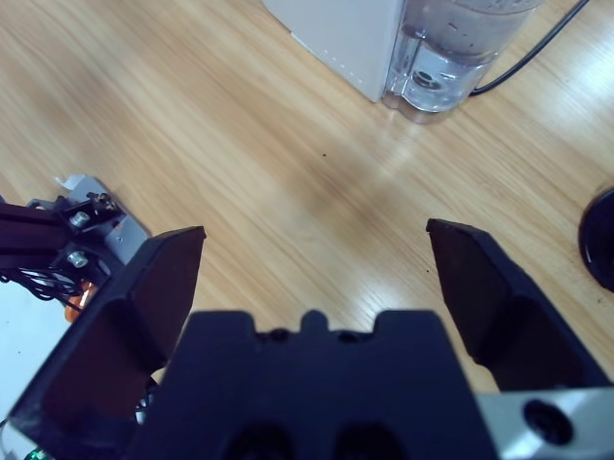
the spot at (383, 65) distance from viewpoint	9.8 in
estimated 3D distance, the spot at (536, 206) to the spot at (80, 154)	19.9 in
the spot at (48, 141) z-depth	14.1 in
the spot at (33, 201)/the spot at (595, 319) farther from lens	The spot at (33, 201)
